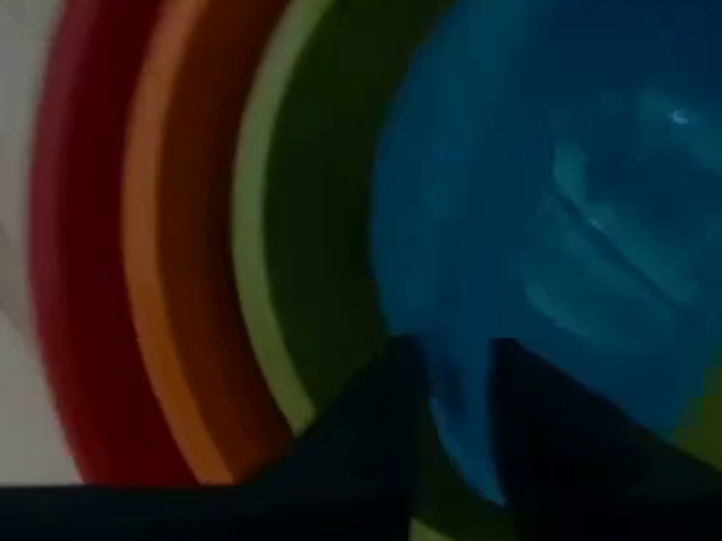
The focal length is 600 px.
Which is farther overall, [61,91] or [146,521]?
[61,91]

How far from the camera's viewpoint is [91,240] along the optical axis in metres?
0.133

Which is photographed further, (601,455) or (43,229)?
(43,229)

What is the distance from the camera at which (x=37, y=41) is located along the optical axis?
238mm

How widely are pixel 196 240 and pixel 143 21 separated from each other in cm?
5.0

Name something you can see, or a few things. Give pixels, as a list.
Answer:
- blue bowl (593, 202)

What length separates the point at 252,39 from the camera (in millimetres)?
140

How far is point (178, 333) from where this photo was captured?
139mm

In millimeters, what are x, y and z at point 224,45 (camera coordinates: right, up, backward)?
(-31, 51, -138)

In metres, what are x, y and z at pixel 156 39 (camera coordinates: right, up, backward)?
(-0.045, 0.051, -0.134)

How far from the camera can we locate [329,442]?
0.219ft

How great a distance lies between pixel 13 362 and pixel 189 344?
14.5cm

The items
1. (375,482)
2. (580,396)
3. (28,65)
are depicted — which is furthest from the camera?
(28,65)

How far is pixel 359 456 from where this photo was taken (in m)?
0.063

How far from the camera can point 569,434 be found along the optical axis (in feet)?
0.223

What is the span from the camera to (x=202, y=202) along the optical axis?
147 mm

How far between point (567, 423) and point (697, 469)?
0.015m
